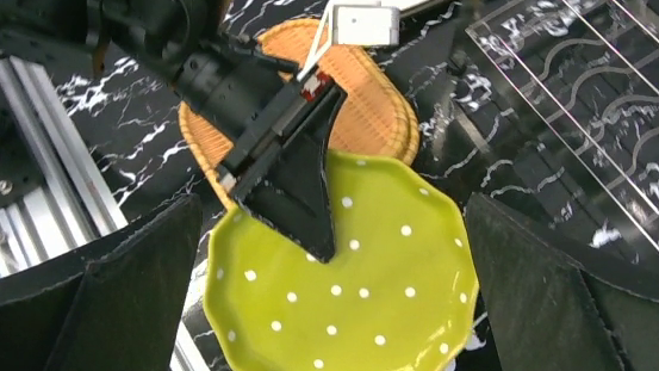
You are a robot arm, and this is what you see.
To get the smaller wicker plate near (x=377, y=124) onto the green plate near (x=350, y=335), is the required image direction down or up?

down

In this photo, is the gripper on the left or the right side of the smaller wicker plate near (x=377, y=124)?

left

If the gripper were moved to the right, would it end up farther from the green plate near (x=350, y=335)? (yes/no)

no

